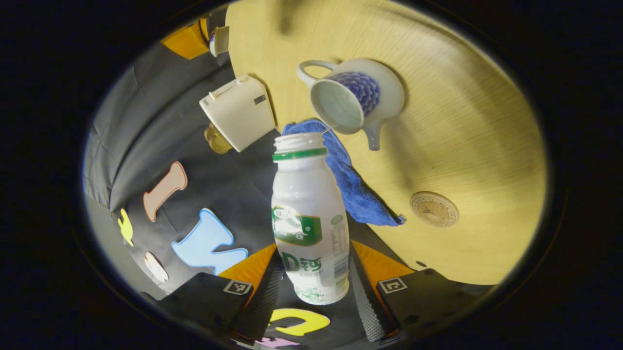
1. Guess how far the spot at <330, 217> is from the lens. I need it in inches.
3.7 inches
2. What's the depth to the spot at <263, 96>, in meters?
0.350 meters
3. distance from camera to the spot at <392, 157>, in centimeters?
21.7 centimeters
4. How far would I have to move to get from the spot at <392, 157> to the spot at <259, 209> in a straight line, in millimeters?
439 millimeters
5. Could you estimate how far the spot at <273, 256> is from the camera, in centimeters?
10.9 centimeters
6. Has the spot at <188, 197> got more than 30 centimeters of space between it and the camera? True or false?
true
